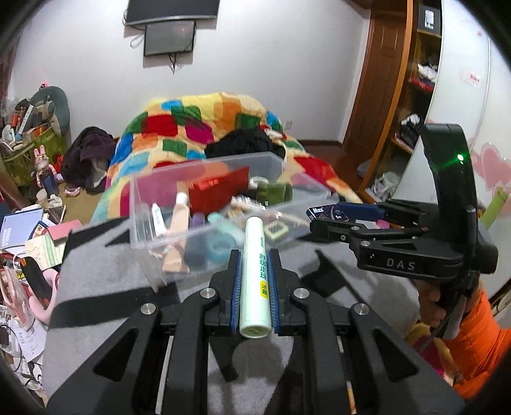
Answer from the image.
teleop here, will the pale green tube at pixel x=254, y=312 fit between the pads at 1 inch open?
=> yes
what depth is the pale green tube at pixel x=254, y=312 at
I need it in inches.
=> 3.1
